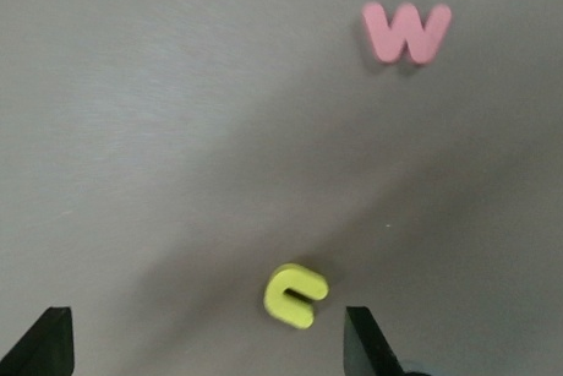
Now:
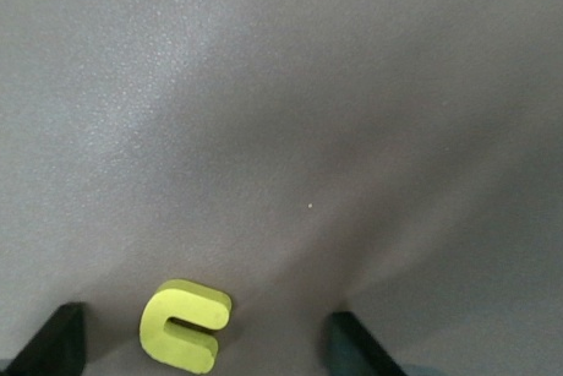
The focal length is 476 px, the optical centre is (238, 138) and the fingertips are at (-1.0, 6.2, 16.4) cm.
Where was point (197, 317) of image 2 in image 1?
[306, 289]
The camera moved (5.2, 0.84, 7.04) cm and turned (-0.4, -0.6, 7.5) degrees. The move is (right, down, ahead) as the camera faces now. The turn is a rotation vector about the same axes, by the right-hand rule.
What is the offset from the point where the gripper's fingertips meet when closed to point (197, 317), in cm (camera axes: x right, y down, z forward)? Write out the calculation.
Match in image 1: (306, 289)
Lens distortion: small
With the camera's turn undone = (306, 289) rotated by (0.4, 0.6, -7.5) degrees = (330, 275)
Disparity in x = 330 - 197 = 133 px
Pixels from centre = 330 - 238 = 92 px
Depth = (focal length × move right - pixels from centre × move ahead) / disparity = (476 × 5.2 - 92 × 7.04) / 133 = (2475.2 - 647.68) / 133 = 1827.52 / 133 = 13.7 cm
Right of the camera = (x - centre x) × depth / focal length = (197 - 238) × 13.7 / 476 = -1.2 cm
Down from the camera = (y - centre y) × depth / focal length = (317 - 138) × 13.7 / 476 = 5.2 cm
Offset = (right, down, depth) - fingertips = (-1.2, 5.2, 13.7) - (-1.0, 6.2, 16.4) = (-0.2, -1.0, -2.7) cm
Would closing now pinch that exact spot? maybe
